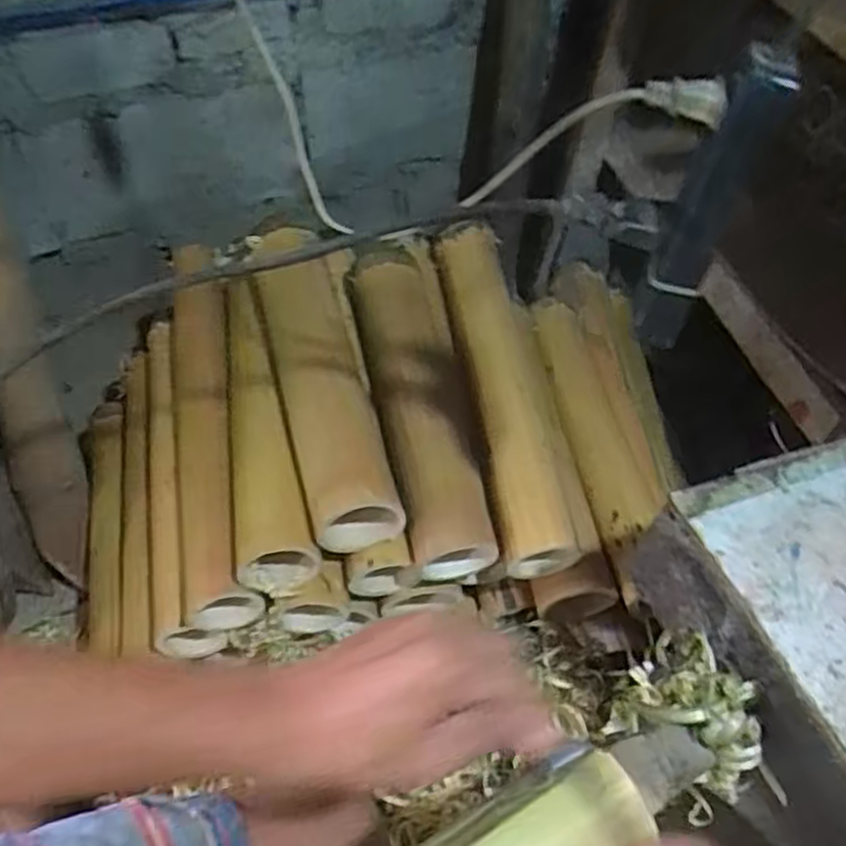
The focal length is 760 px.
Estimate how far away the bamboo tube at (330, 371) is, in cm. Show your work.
Endpoints: (273, 230), (365, 548)
Physical size ~ 31.2 cm
Apparent size = sqrt((365 - 273)**2 + (548 - 230)**2) = 331 px
Distance = focal length * physical size / apparent size = 760 * 31.2 / 331 = 71.6 cm
